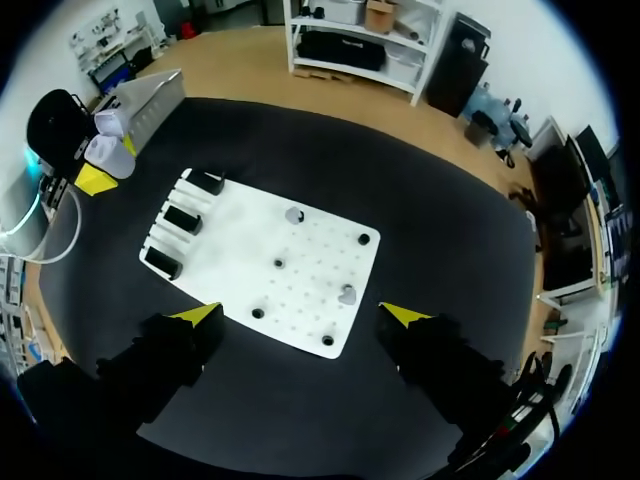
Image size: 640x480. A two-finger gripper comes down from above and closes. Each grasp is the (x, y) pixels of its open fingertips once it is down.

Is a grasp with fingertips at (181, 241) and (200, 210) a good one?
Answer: Yes

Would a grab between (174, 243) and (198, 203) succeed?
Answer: Yes

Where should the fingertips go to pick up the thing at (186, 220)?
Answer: [[180, 238], [195, 209]]

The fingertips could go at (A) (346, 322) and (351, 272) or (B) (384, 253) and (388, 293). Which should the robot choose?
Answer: A

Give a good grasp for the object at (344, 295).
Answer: [[341, 280], [345, 313]]

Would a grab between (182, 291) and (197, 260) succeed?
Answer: No

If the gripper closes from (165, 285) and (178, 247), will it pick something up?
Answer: Yes

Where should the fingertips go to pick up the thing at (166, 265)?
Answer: [[162, 279], [175, 249]]

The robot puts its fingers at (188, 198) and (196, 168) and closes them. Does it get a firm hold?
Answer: Yes

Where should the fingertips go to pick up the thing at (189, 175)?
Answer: [[201, 199], [215, 173]]

